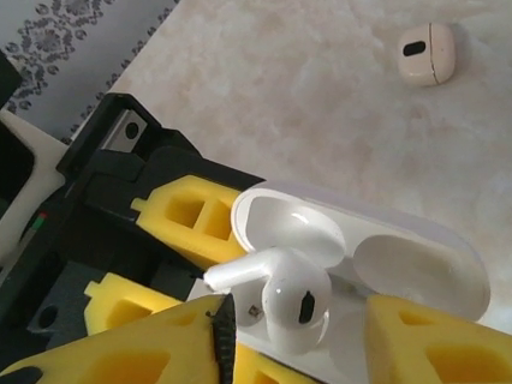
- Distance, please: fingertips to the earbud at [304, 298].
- approximately 0.5 cm
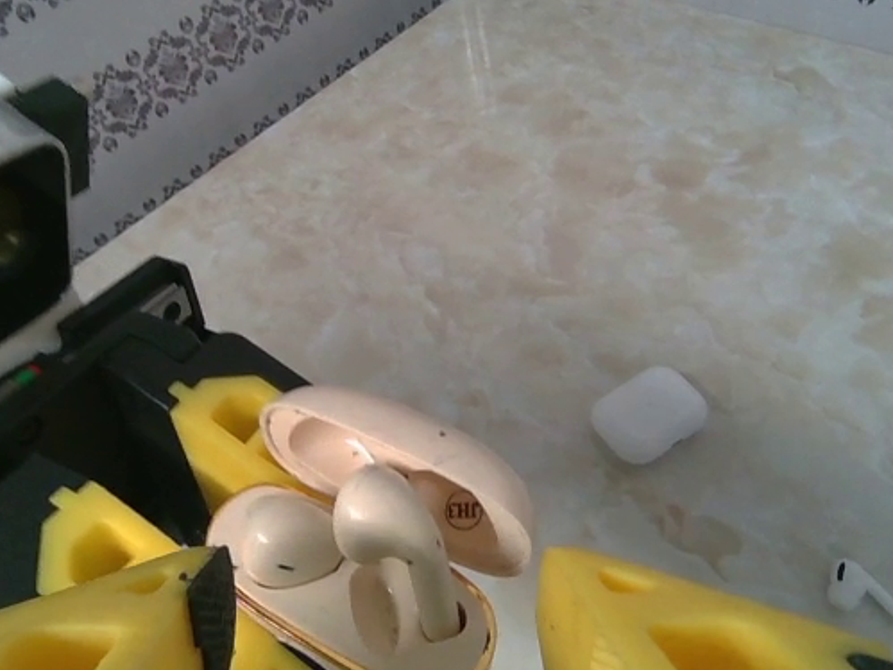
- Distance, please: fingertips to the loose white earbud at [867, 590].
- approximately 33.6 cm
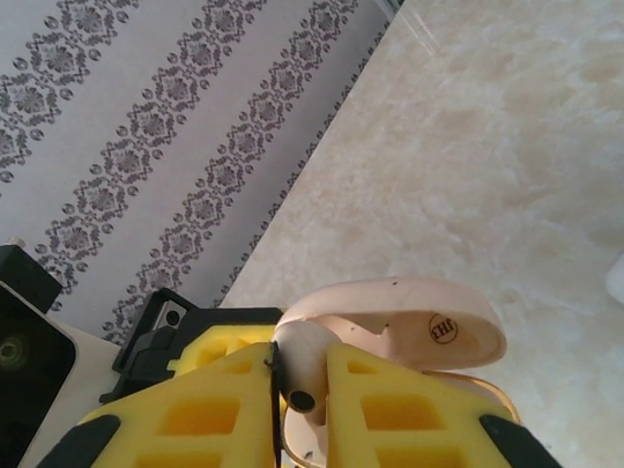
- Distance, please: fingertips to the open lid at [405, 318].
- approximately 3.1 cm
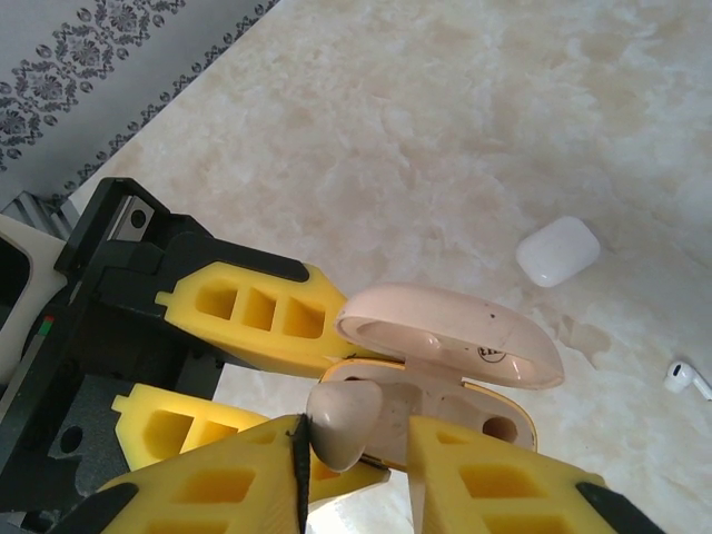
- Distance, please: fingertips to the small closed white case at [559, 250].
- approximately 30.1 cm
